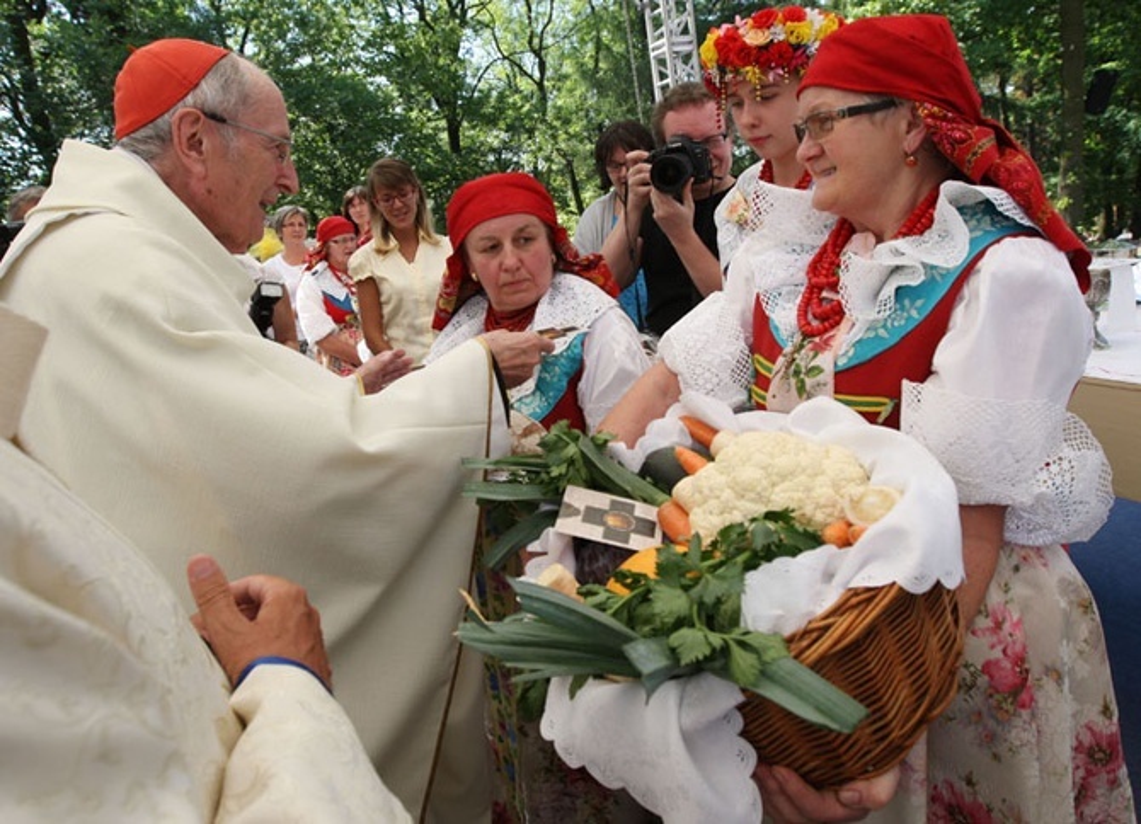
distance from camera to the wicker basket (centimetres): 111
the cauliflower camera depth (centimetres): 126
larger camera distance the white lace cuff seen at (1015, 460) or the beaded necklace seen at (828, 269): beaded necklace
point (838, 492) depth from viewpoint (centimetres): 124
